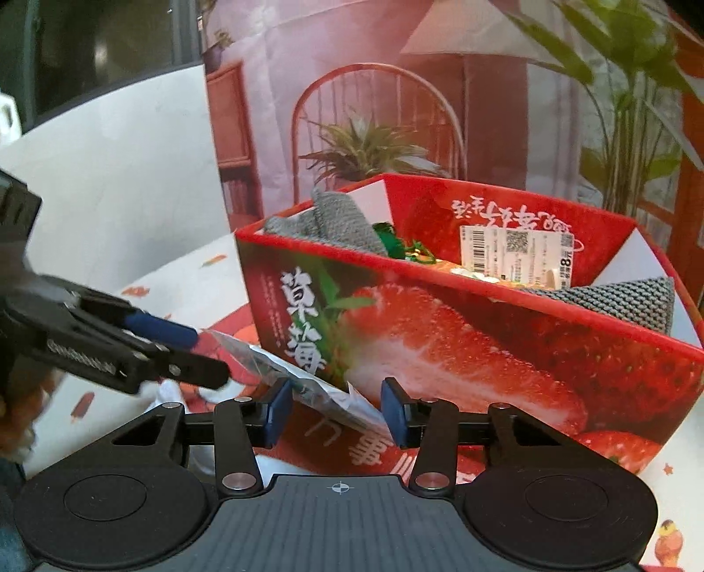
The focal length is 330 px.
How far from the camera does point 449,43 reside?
0.393 metres

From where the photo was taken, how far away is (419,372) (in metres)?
0.179

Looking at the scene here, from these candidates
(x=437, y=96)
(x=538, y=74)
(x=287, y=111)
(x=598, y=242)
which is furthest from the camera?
(x=287, y=111)

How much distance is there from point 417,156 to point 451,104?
12.4 centimetres

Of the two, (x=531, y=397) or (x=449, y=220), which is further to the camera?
(x=449, y=220)

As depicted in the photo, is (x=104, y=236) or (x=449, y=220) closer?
(x=449, y=220)

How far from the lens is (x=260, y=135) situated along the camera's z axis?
0.744m

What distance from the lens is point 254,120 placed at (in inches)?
28.63

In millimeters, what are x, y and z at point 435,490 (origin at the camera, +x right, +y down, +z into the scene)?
(18, 34, 52)

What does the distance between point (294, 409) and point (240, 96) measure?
0.815 meters

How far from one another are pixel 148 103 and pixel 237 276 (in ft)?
3.061

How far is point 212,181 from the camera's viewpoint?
3.492ft

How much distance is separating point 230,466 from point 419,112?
60.9 cm

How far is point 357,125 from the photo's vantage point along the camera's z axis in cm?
58.8

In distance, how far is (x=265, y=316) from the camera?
24.6 cm

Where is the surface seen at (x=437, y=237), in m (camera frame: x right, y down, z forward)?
(0.117, -0.081, 0.364)

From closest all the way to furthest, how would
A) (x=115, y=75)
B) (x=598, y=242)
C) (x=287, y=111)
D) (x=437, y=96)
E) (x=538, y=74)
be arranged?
(x=598, y=242) < (x=538, y=74) < (x=437, y=96) < (x=287, y=111) < (x=115, y=75)

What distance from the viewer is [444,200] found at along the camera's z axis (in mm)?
339

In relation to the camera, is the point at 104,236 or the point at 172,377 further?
the point at 104,236

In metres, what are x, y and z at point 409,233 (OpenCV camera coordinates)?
(0.088, -0.090, 0.385)

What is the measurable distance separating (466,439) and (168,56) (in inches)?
58.02

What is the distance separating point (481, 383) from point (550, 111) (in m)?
0.480

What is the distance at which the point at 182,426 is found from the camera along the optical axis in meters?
0.082
